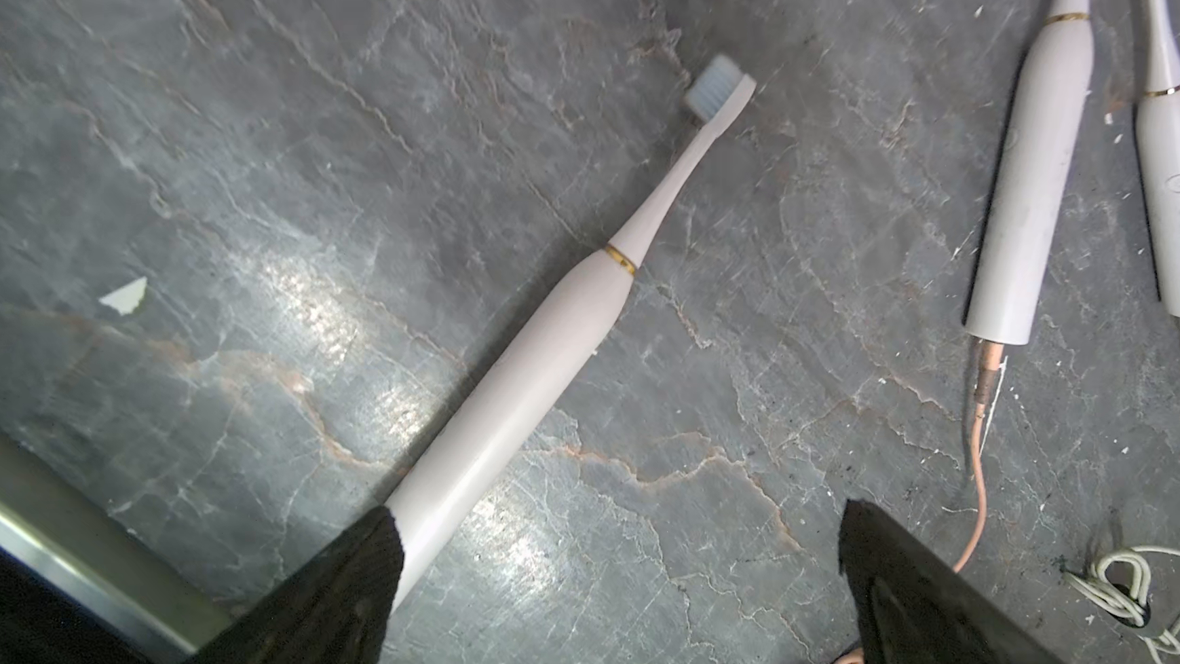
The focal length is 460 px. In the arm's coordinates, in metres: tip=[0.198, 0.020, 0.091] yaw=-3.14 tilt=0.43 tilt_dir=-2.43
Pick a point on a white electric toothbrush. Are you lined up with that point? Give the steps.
White electric toothbrush: at (486, 431)
Where the gripper would land: (563, 404)
Gap right in the image ≈ -0.025 m
Gap up in the image ≈ -0.004 m
Image right, in the arm's axes = (cos(yaw), sin(yaw)) = (cos(-3.14), sin(-3.14)) = (-1.000, -0.002)
Image up, in the arm's axes = (-sin(yaw), cos(yaw)) = (0.002, -1.000)
Move = gap right * image right + gap up * image up = -0.025 * (-1.000, -0.002) + (-0.004) * (0.002, -1.000) = (0.025, 0.004) m
New position = tip + move = (0.198, 0.020) + (0.025, 0.004) = (0.223, 0.024) m
Length of the move = sqrt(0.025^2 + 0.004^2) = 0.025 m
Lined up (within 0.02 m)? 0.025 >= 0.02, so no
